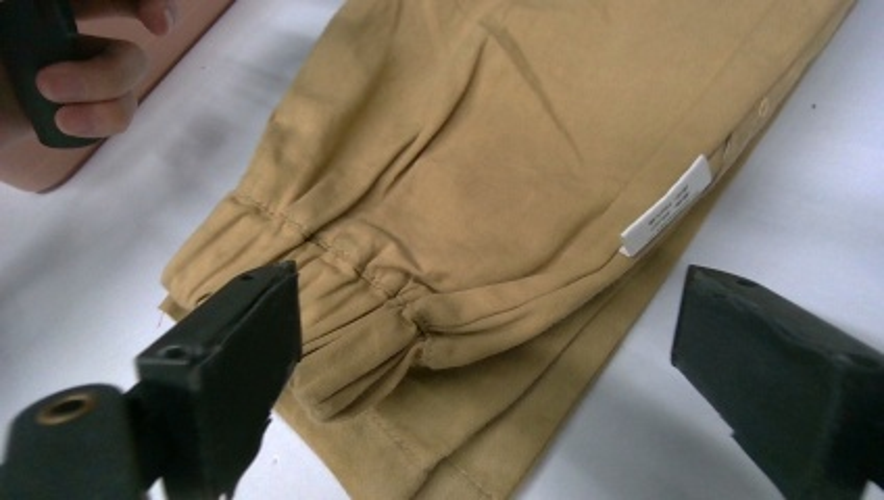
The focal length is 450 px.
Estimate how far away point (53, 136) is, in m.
0.202
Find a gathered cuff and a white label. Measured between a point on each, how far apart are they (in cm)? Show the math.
Gathered cuff: at (365, 303), depth ≈ 12.5 cm
White label: at (666, 205), depth ≈ 10.0 cm
Difference in the image plane ≈ 7.5 cm
Depth difference = 12.5 - 10.0 = 2.5 cm
Total distance = sqrt(difference in the image plane^2 + depth difference^2) = sqrt(7.5^2 + 2.5^2) = 7.9 cm
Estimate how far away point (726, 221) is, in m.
0.130
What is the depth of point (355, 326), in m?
0.120
